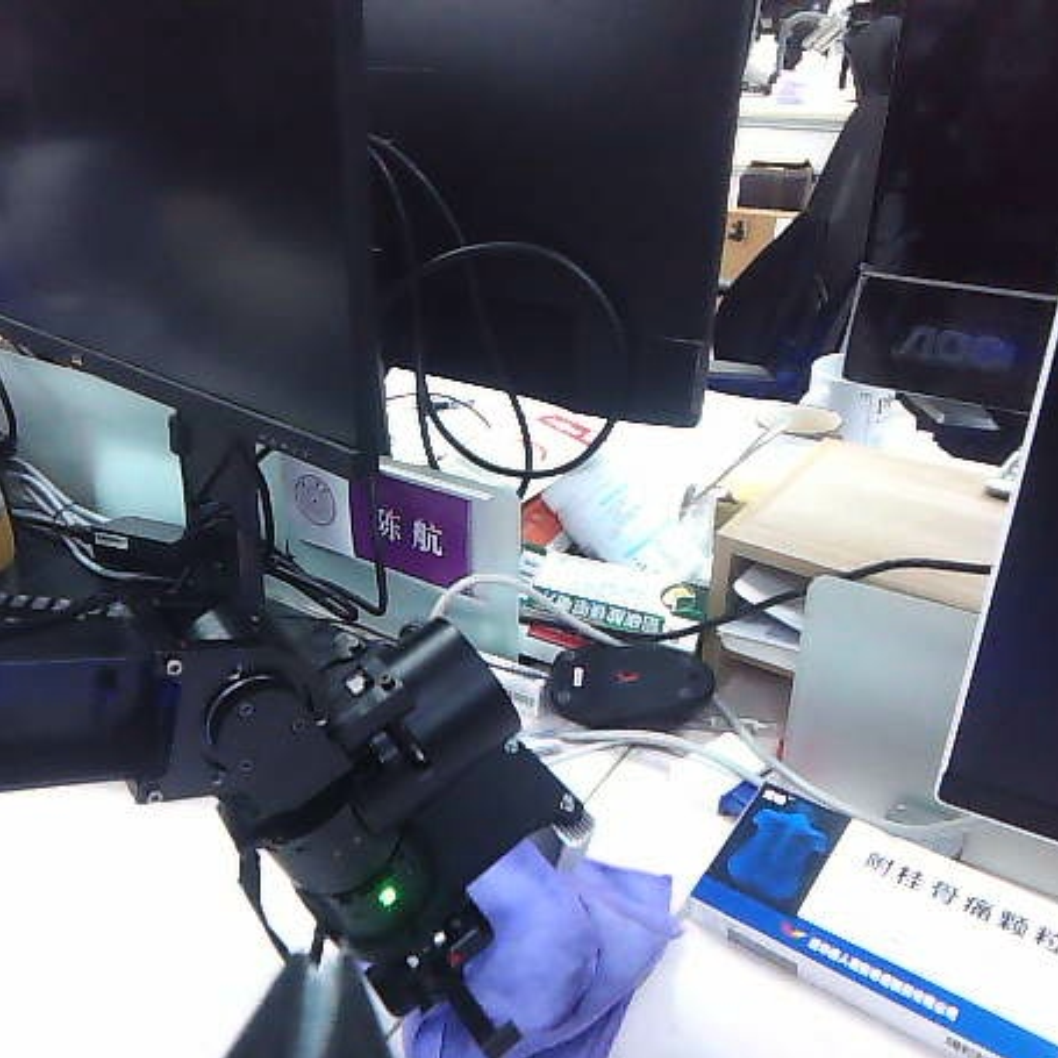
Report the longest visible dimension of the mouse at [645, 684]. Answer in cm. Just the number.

11.1

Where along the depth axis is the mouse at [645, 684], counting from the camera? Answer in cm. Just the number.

72.4

